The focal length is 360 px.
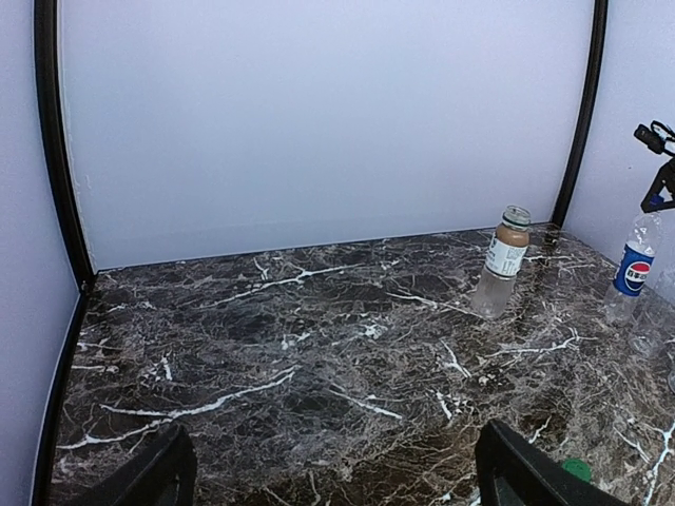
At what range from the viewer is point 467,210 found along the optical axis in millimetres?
802

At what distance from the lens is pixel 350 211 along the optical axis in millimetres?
699

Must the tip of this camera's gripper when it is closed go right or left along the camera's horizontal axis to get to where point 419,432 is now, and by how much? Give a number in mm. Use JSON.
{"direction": "right", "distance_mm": 90}

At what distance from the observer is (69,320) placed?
45.7cm

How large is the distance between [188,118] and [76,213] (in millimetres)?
251

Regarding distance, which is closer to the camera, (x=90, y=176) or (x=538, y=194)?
(x=90, y=176)

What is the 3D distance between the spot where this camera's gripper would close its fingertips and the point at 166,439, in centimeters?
4.7

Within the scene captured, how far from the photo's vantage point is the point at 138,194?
543mm

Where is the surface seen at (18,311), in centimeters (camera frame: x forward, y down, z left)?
(31.4, 6.8, 36.7)

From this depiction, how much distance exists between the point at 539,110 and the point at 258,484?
0.930 m

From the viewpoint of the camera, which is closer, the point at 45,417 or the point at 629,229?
the point at 45,417

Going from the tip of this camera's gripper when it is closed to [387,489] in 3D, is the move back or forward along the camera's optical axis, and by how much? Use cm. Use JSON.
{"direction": "forward", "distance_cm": 18.4}

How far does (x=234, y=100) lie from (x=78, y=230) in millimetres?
344

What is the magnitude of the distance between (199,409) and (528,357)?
0.421m

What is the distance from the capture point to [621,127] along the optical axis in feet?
2.286

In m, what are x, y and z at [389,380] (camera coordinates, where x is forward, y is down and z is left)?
(0.399, 0.146, -0.070)

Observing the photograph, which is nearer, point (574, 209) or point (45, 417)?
point (45, 417)

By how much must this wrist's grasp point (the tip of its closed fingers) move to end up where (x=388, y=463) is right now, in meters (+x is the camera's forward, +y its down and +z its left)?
(0.210, 0.145, -0.054)

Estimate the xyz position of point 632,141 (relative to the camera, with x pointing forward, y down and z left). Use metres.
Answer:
(0.676, -0.292, -0.787)

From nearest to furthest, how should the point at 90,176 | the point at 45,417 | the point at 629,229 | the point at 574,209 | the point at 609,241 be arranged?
the point at 45,417
the point at 90,176
the point at 629,229
the point at 609,241
the point at 574,209

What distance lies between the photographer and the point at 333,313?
0.501 meters

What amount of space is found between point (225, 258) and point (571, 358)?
57.4 centimetres

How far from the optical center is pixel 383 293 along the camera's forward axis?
1.808ft

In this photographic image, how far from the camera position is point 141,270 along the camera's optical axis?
0.554 metres

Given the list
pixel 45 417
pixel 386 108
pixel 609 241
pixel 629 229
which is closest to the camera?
pixel 45 417

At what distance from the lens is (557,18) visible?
0.625 m

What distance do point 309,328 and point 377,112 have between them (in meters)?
0.400
